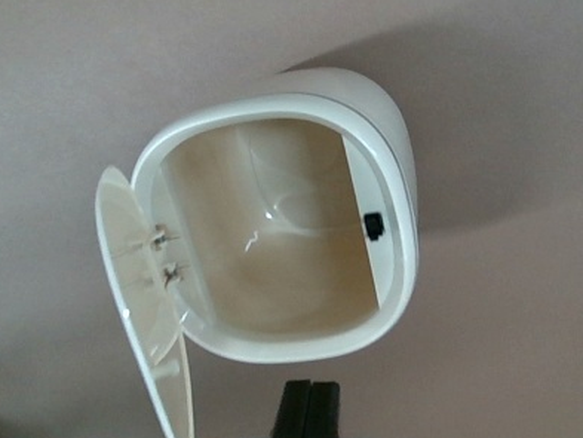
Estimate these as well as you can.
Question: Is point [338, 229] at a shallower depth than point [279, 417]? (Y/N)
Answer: N

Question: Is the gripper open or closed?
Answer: It looks closed.

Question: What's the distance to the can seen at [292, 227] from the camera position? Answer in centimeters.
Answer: The depth is 39.2 centimetres.

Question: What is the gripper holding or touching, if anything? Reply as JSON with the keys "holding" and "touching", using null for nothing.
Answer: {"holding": null, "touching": null}

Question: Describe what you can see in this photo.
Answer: A glossy white container with rounded corners sits on a plain greyish-pink surface, casting a soft shadow. Its hinged lid is swung open to the left, and the inside looks empty. Dark gripper tips show at the bottom edge.

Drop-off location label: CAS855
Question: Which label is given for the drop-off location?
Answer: The drop-off location label is CAS855.

